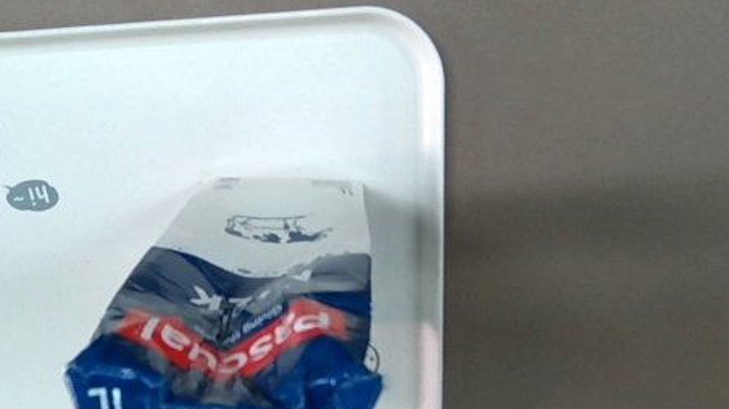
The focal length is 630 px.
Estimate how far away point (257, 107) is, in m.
0.291
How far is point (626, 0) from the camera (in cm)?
26.7
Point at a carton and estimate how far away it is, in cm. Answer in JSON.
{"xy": [236, 388], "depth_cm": 11.3}
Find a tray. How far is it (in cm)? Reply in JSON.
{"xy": [0, 322], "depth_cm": 33.1}
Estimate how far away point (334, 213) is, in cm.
22.1
